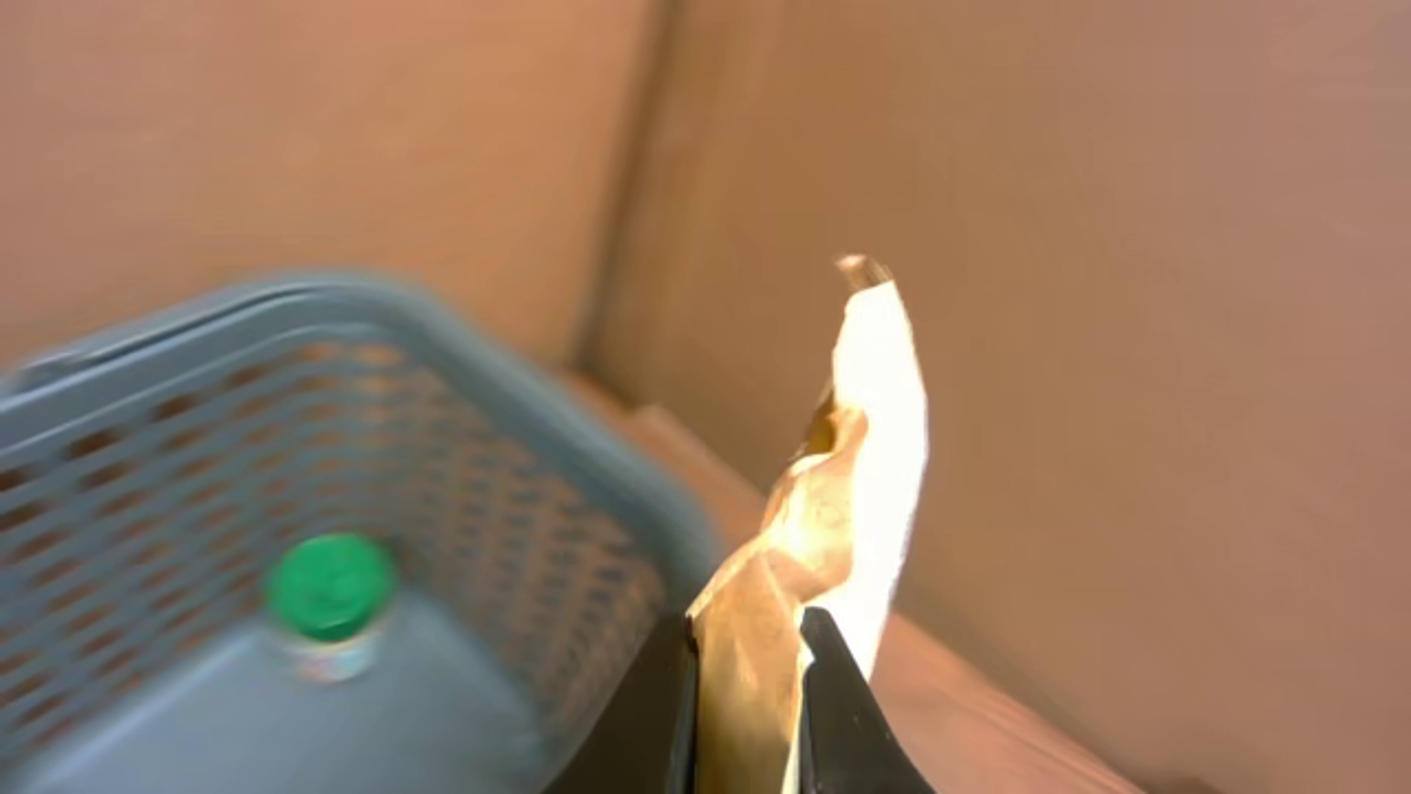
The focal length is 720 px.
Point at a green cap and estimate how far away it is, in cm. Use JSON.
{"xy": [331, 583], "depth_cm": 44.2}
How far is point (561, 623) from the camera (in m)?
0.45
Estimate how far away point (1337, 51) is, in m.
0.36
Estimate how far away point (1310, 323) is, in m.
0.42
